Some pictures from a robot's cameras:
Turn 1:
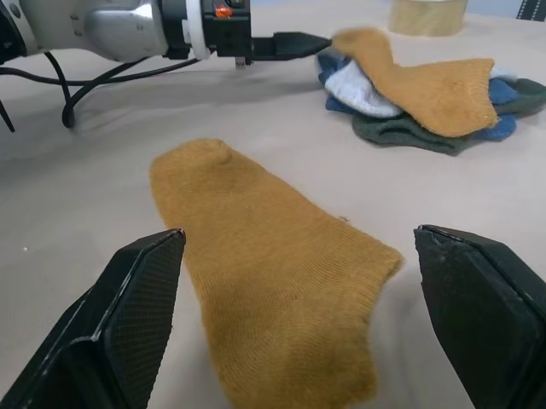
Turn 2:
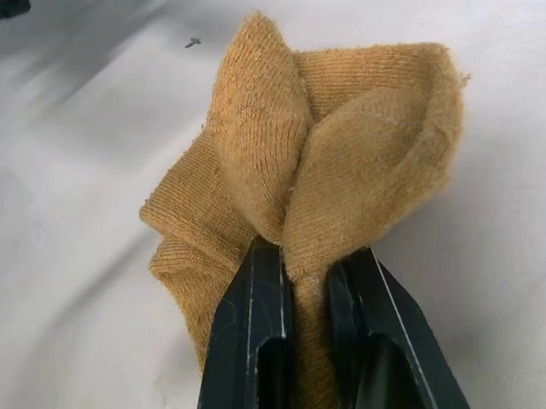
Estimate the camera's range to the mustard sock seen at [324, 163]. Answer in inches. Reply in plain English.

The mustard sock seen at [324, 163] sits 3.0 inches from the camera.

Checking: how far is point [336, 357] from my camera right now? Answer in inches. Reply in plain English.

In this image, the depth of point [336, 357] is roughly 2.4 inches.

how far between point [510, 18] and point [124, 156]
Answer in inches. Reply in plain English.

Between point [510, 18] and point [124, 156], the distance is 6.2 inches.

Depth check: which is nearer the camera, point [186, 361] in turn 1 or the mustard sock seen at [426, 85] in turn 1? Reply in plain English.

Comparing point [186, 361] in turn 1 with the mustard sock seen at [426, 85] in turn 1, the nearer to the camera is point [186, 361] in turn 1.

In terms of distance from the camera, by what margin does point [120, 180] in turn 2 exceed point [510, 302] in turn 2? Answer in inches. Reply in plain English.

Seen from the camera, point [120, 180] in turn 2 lies further off than point [510, 302] in turn 2 by about 2.0 inches.

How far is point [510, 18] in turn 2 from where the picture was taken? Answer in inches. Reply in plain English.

From the lens, point [510, 18] in turn 2 is about 4.9 inches away.

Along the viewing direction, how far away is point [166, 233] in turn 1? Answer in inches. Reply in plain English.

The camera's distance to point [166, 233] in turn 1 comes out to 3.7 inches.

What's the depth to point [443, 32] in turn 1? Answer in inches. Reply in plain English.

The scene depth at point [443, 32] in turn 1 is 18.6 inches.

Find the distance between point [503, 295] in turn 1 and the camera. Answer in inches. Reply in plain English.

Point [503, 295] in turn 1 is at a depth of 2.5 inches.

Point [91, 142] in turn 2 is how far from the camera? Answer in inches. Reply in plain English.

From where the picture was taken, point [91, 142] in turn 2 is about 5.8 inches away.

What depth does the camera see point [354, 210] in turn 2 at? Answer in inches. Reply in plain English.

The distance between the lens and point [354, 210] in turn 2 is 2.6 inches.

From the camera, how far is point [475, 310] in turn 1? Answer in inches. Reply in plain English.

In camera coordinates, point [475, 310] in turn 1 has a depth of 2.7 inches.

